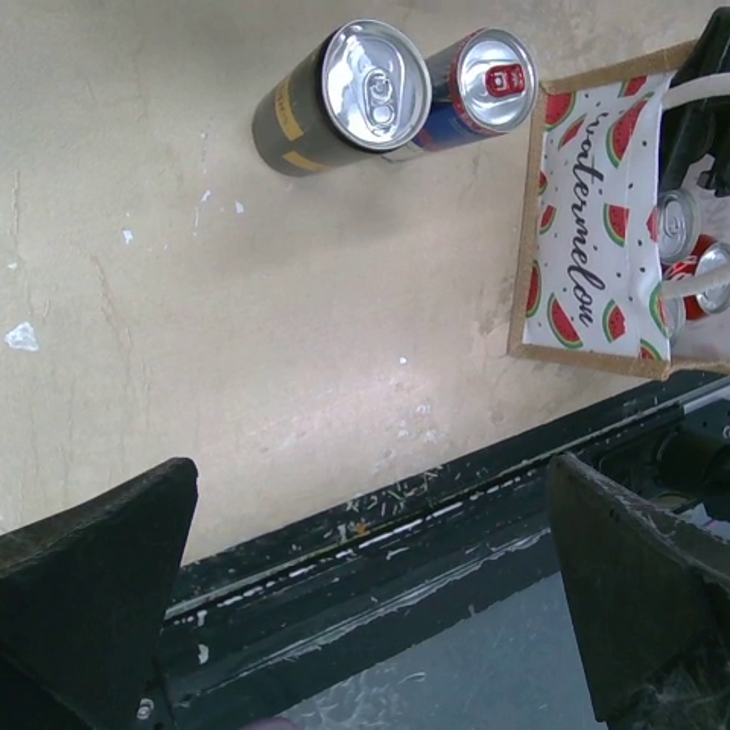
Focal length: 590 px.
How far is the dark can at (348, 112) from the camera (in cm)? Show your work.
True span ≈ 5.8 cm
Endpoints: (302, 61), (383, 151)
Span in pixels = √((383 − 302)² + (151 − 61)²) = 121 px
Depth = focal length × true span ÷ span in pixels = 590 × 5.8 ÷ 121 = 28.3 cm
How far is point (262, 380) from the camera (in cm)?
41.6
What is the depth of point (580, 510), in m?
0.120
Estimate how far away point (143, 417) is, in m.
0.384
